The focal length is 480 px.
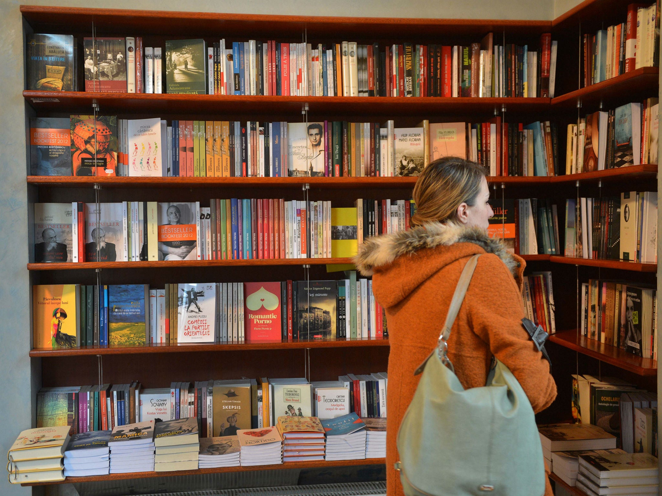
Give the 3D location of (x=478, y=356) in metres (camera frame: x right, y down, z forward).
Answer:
(0.35, 0.26, 1.14)

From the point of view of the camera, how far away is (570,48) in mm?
2506

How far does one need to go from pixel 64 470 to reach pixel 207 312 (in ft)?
2.82

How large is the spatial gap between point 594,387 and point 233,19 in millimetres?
2318

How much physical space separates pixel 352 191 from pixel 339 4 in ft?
3.01

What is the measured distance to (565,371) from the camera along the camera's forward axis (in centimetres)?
258

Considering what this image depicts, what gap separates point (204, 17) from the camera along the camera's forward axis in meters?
2.14

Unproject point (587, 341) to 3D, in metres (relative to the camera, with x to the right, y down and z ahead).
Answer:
(1.14, 0.42, 2.15)

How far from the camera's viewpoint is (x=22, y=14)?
6.92ft

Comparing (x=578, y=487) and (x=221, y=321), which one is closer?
(x=578, y=487)

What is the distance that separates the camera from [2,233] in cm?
211

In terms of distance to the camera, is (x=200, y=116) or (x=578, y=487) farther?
(x=200, y=116)

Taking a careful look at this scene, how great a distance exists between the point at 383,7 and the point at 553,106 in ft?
3.19

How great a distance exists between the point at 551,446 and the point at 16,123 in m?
2.71

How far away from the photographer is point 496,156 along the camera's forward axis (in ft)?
7.75

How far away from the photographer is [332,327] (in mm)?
2314

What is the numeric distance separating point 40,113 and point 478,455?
7.91ft

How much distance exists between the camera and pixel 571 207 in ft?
7.74

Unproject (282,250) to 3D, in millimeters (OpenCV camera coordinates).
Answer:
(-228, 13, 2275)

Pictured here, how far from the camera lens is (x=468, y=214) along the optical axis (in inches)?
51.0
